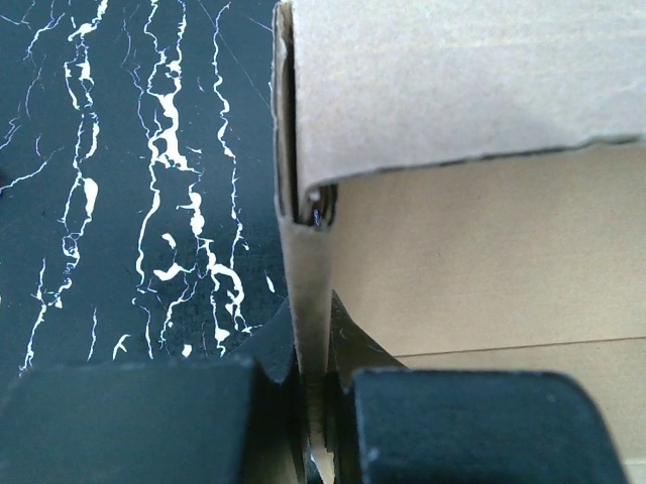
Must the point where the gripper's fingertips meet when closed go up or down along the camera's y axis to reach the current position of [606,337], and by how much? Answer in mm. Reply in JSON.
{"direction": "down", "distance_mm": 30}

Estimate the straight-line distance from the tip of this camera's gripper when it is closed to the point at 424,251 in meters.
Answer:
0.05

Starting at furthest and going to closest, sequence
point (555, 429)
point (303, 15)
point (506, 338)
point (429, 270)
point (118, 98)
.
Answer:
point (118, 98), point (506, 338), point (429, 270), point (303, 15), point (555, 429)

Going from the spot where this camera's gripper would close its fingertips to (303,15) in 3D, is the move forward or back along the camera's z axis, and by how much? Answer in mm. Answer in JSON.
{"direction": "back", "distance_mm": 80}

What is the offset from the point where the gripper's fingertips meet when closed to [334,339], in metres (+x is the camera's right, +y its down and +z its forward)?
(0.004, 0.003, -0.056)

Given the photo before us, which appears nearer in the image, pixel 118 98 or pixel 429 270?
pixel 429 270

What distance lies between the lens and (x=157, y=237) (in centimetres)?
24.2

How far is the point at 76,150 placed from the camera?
26.2cm

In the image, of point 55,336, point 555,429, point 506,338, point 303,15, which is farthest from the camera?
point 55,336

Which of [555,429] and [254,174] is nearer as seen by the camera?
[555,429]

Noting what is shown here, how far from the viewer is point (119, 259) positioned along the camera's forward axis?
0.780ft

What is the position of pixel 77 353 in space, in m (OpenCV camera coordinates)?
(-0.140, 0.061, 0.221)

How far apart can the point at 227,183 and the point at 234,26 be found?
129 millimetres

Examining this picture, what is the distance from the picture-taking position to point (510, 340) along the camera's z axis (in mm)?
203

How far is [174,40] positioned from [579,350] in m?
0.33

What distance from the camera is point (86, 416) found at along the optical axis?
0.03 metres

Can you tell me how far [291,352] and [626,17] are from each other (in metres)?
0.09

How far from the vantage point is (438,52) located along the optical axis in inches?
2.38

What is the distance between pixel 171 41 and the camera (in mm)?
288

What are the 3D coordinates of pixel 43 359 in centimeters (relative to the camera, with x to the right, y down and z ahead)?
(-15.9, 6.5, 22.1)

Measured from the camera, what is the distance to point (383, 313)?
0.18m

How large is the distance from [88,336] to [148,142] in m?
0.13

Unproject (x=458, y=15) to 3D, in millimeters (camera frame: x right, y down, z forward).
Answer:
(23, -39, 66)

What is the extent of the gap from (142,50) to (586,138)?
0.32 meters

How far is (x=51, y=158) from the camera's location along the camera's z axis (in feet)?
0.85

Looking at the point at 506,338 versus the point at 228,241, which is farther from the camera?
the point at 228,241

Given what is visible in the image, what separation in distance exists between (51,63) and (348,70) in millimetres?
321
